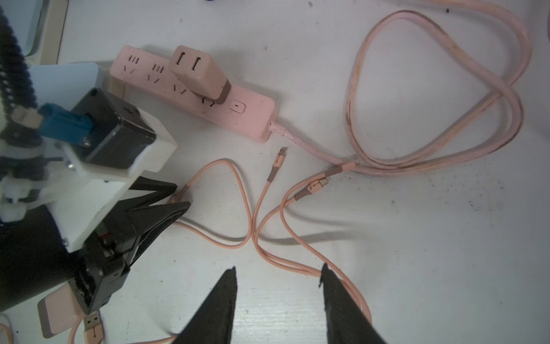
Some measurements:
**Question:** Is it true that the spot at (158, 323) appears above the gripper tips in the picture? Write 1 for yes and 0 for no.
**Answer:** 0

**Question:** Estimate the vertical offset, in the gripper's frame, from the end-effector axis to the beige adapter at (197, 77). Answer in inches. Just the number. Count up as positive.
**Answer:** 3.2

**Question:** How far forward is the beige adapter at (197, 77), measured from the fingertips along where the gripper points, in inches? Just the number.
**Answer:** 5.0

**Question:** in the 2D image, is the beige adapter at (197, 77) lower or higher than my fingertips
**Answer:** higher

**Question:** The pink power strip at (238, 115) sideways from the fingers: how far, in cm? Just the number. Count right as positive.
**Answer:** -4.3

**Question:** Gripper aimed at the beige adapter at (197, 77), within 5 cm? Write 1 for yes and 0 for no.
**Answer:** 0

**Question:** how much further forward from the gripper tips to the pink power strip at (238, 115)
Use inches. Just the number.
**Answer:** 5.9

